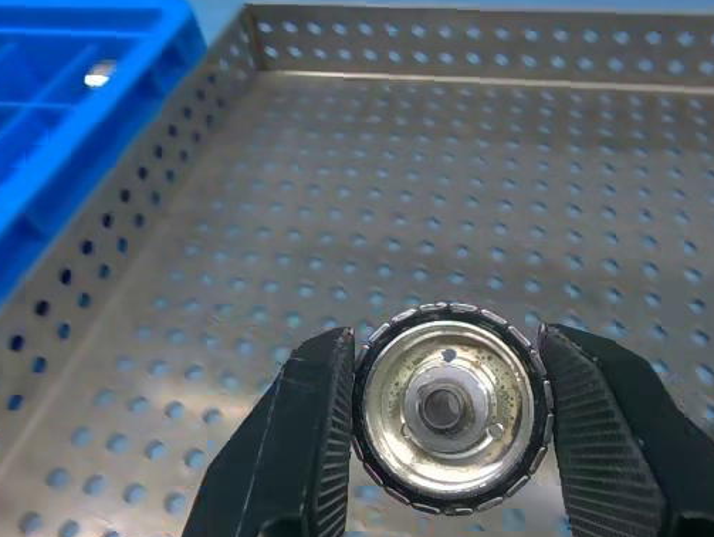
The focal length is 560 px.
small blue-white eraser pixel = small blue-white eraser not found
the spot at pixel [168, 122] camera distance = 26.8 centimeters
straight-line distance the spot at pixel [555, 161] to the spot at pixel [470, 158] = 4.2 centimeters
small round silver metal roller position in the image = [452, 409]
